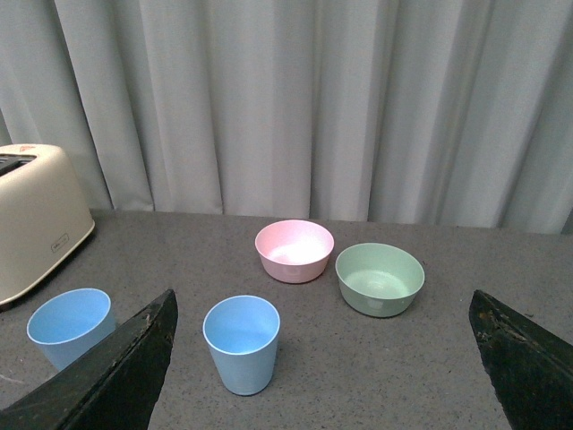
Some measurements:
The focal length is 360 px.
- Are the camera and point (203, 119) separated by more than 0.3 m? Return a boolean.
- true
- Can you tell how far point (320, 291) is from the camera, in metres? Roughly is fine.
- ~0.52 m
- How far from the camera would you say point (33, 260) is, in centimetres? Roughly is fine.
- ~50 cm
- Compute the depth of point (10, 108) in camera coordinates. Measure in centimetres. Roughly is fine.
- ~62 cm
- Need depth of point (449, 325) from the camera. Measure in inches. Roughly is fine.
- ~18 in
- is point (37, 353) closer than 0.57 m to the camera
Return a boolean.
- true
